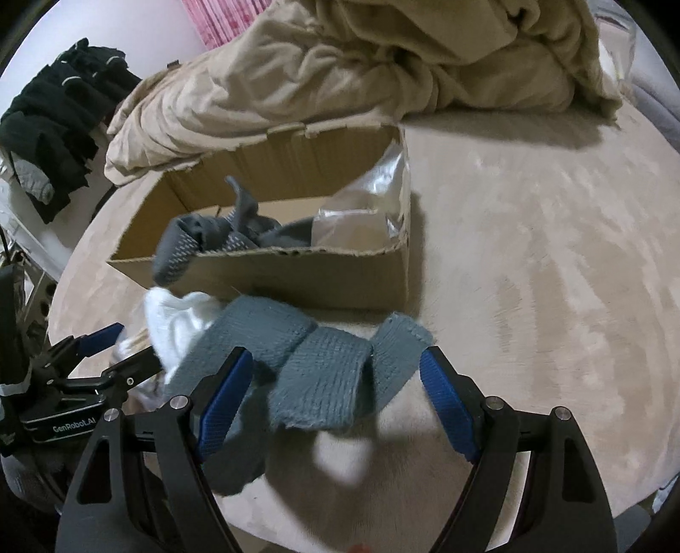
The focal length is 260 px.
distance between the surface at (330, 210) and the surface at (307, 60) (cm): 27
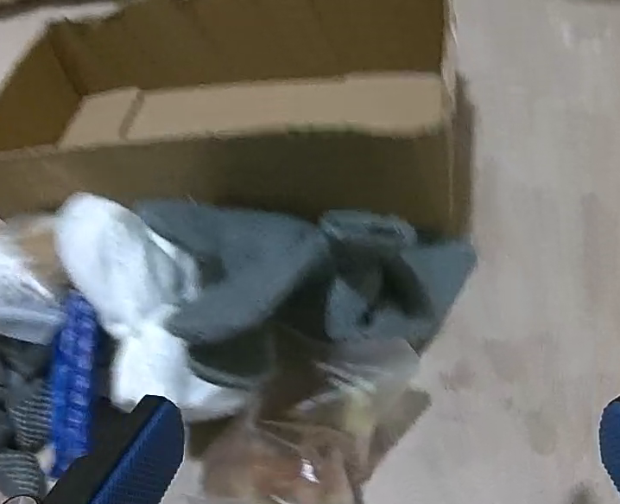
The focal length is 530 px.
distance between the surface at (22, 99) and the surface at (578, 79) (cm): 33
